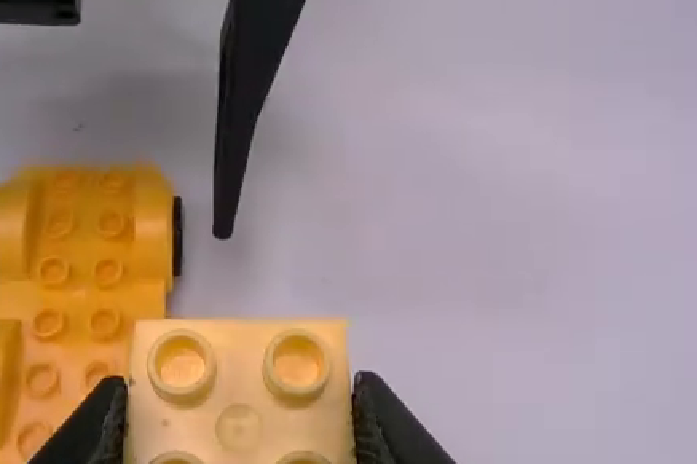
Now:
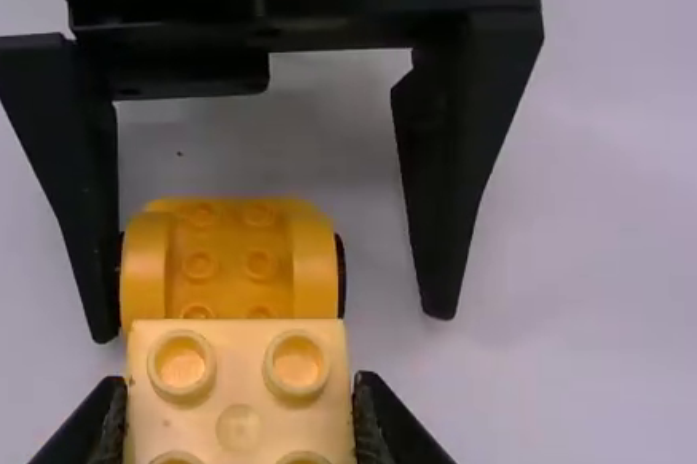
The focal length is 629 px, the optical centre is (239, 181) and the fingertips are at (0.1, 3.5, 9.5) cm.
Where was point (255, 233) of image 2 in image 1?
[107, 196]
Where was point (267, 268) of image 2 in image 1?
[114, 226]
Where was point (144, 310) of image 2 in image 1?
[7, 264]
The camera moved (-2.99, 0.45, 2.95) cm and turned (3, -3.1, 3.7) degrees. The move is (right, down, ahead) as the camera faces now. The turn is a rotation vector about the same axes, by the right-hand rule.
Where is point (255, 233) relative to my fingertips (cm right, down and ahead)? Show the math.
Same point in image 1: (107, 196)
Lens distortion: small
Corrected for the turn = (107, 196) rotated by (-3, 3.1, -3.7) degrees = (144, 236)
Shift in x = 144 - 255 = -111 px
Pixels from centre = 144 - 239 = -95 px
Depth = (focal length * move right - pixels from centre * move ahead) / shift = (629 * (-2.99) - (-95) * 2.95) / (-111) = (-1880.71 - (-280.25)) / (-111) = -1600.46 / (-111) = 14.4 cm
Right of the camera = (x - centre x) * depth / focal length = (255 - 239) * 14.4 / 629 = 0.4 cm
Down from the camera = (y - centre y) * depth / focal length = (233 - 181) * 14.4 / 629 = 1.2 cm
From the fingertips = (right, down, depth) - fingertips = (0.4, 1.2, 14.4) - (0.1, 3.5, 9.5) = (0.3, -2.3, 4.9) cm
Would the fingertips close on that exact spot? no
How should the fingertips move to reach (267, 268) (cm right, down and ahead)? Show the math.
Same point in image 1: (114, 226)
Lens distortion: small
Corrected for the turn = (114, 226) rotated by (-3, 3.1, -3.7) degrees = (153, 266)
Shift in x = 153 - 267 = -114 px
Pixels from centre = 153 - 239 = -86 px
Depth = (focal length * move right - pixels from centre * move ahead) / shift = (629 * (-2.99) - (-86) * 2.95) / (-114) = (-1880.71 - (-253.7)) / (-114) = -1627.01 / (-114) = 14.3 cm
Right of the camera = (x - centre x) * depth / focal length = (267 - 239) * 14.3 / 629 = 0.6 cm
Down from the camera = (y - centre y) * depth / focal length = (268 - 181) * 14.3 / 629 = 2.0 cm
From the fingertips = (right, down, depth) - fingertips = (0.6, 2.0, 14.3) - (0.1, 3.5, 9.5) = (0.5, -1.5, 4.8) cm
Would the fingertips close on that exact spot? no
